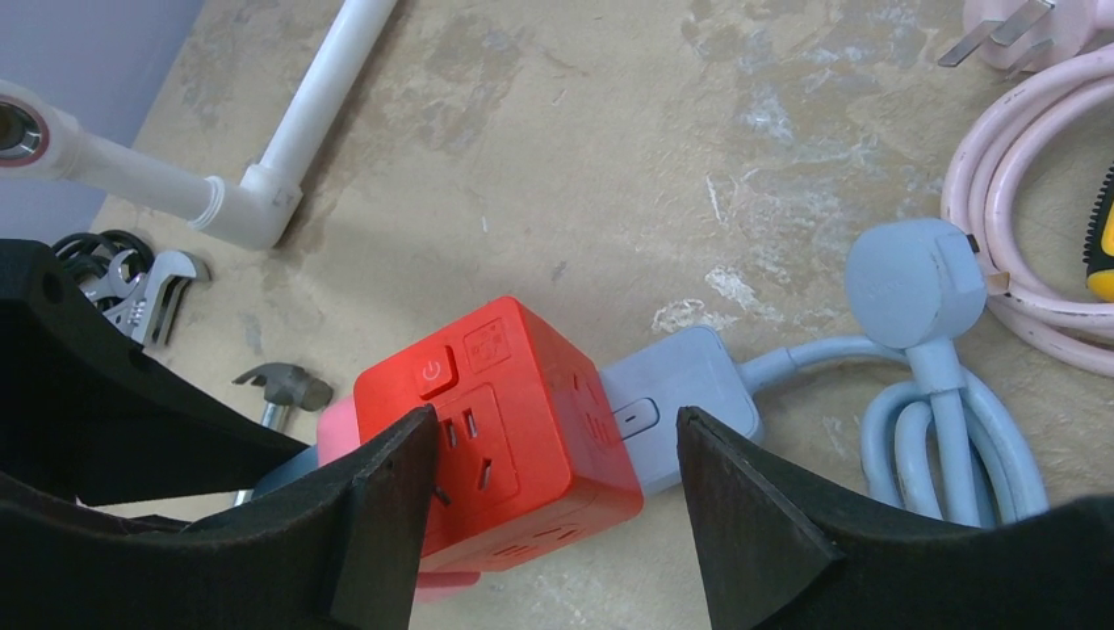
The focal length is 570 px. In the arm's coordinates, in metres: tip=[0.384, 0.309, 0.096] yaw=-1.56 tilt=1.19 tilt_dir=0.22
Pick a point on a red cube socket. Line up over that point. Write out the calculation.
Red cube socket: pixel (535, 471)
Going straight down, the gripper lands at: (560, 424)
Offset right in the picture ≈ -0.003 m
Offset up in the picture ≈ -0.012 m
Picture right, in the arm's axes = (cos(yaw), sin(yaw)) = (cos(-1.56), sin(-1.56)) = (0.011, -1.000)
Picture up, in the arm's axes = (-sin(yaw), cos(yaw)) = (1.000, 0.011)
Move = offset right × picture right + offset up × picture up = -0.003 × (0.011, -1.000) + (-0.012) × (1.000, 0.011) = (-0.012, 0.003) m
Target = tip + move = (0.384, 0.309) + (-0.012, 0.003) = (0.372, 0.312) m
Distance to move = √((-0.012)² + 0.003²) = 0.012 m
Lined up already (within 0.02 m)? 0.012 < 0.02, so yes
